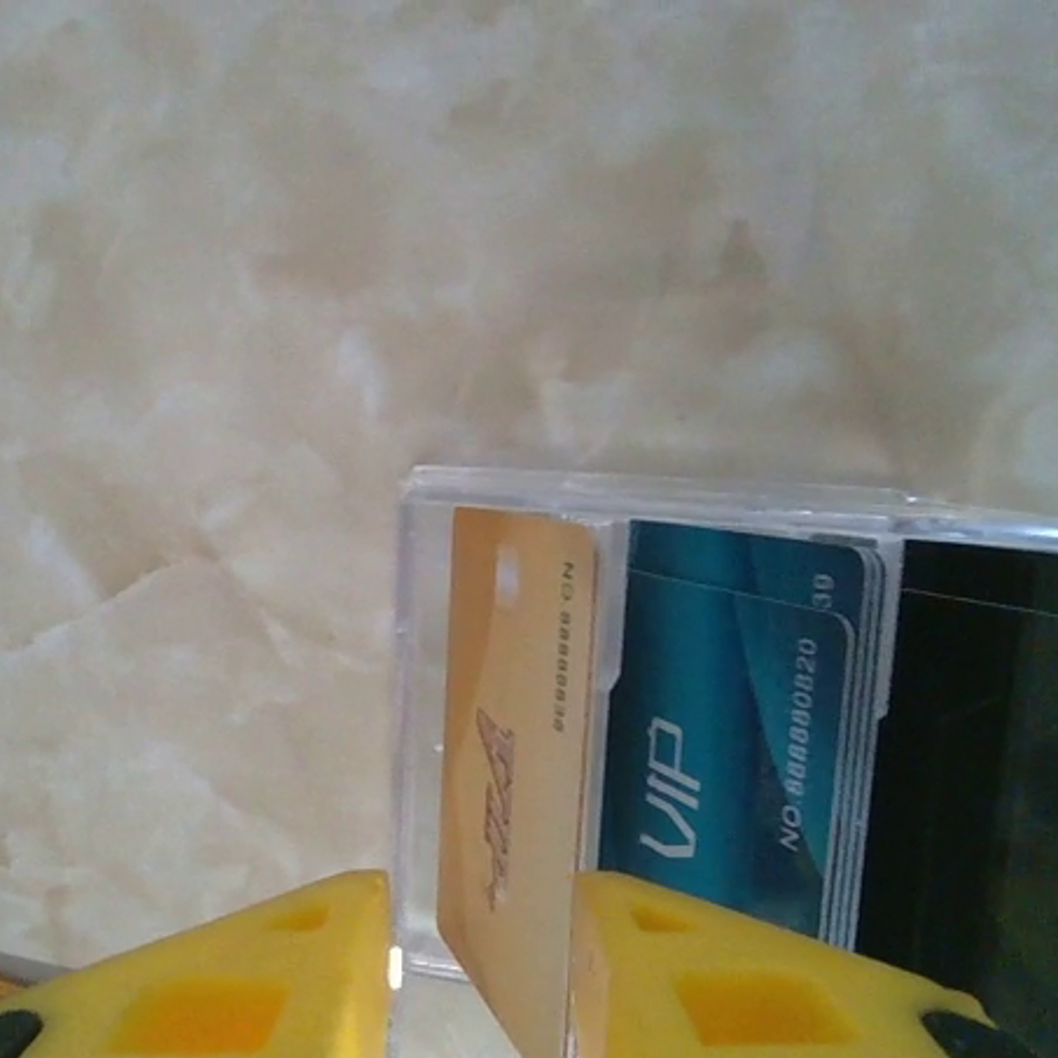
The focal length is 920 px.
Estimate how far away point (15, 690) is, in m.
0.218
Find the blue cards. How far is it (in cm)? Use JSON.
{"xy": [734, 748], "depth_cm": 12.5}
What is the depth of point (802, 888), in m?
0.116
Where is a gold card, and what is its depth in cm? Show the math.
Position in the image: (519, 748)
Edge pixels: (507, 1036), (528, 515)
Size in the image = sqrt((528 - 507)**2 + (1036 - 515)**2) = 521 px
Physical size ~ 8.5 cm
Depth = focal length * physical size / size in the image = 920 * 8.5 / 521 = 15.0 cm
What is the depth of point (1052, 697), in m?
0.100
